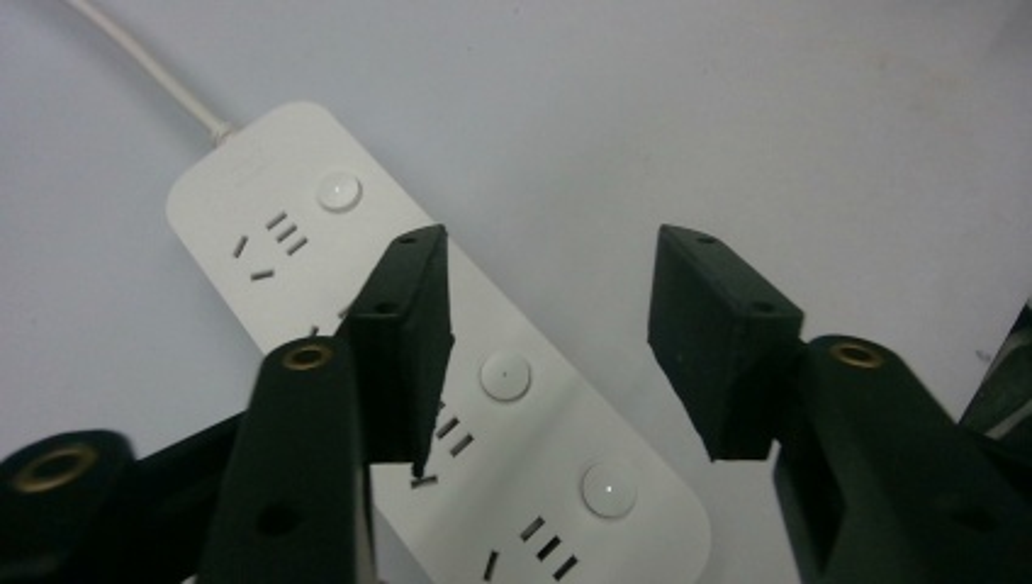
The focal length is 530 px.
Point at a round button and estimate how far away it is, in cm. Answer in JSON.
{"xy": [507, 368], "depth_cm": 15.1}
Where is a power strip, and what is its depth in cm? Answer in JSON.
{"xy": [548, 502], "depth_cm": 14.0}
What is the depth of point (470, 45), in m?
0.234
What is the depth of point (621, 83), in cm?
22.2
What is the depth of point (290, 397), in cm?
6.8
